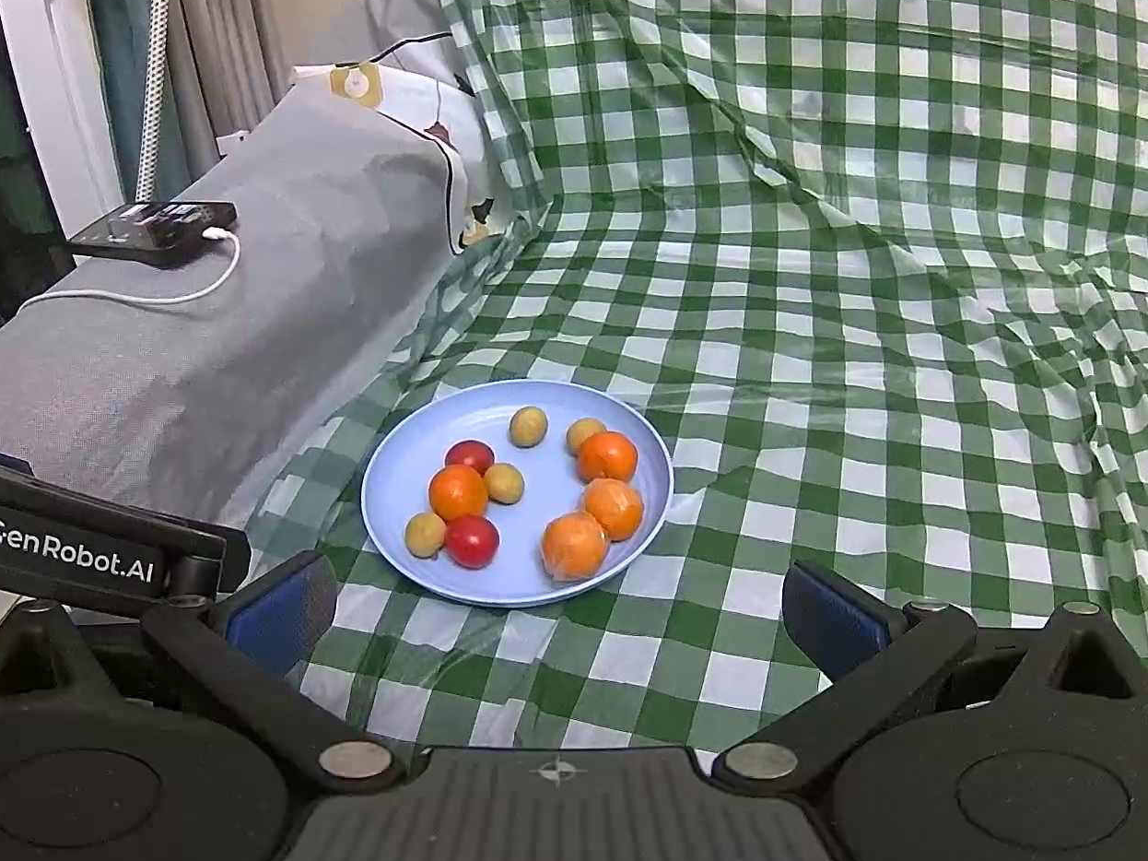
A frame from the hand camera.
To place the yellow-brown round fruit at pixel (527, 427) at the phone, the robot would have to move it horizontally to the left in the image.
From the camera's view, relative to the phone, the red fruit at pixel (471, 539) is on the right.
direction to move the plate at pixel (409, 456) to reach the phone, left or right: left
For the phone versus the yellow-brown round fruit at pixel (527, 427) in the camera frame, the vertical direction is up.
The way the phone must go, vertically in the frame, to land at the plate at pixel (409, 456) is down.
